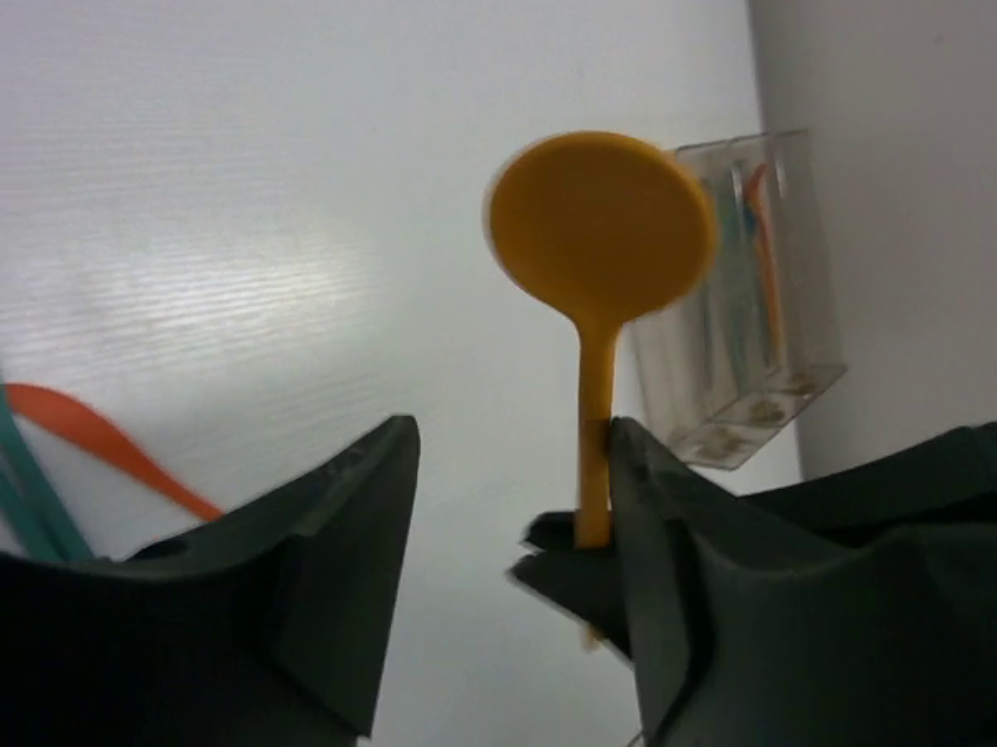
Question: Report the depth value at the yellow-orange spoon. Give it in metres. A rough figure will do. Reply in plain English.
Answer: Approximately 0.13 m.

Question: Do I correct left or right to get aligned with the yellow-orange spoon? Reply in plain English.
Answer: Confirmed: right.

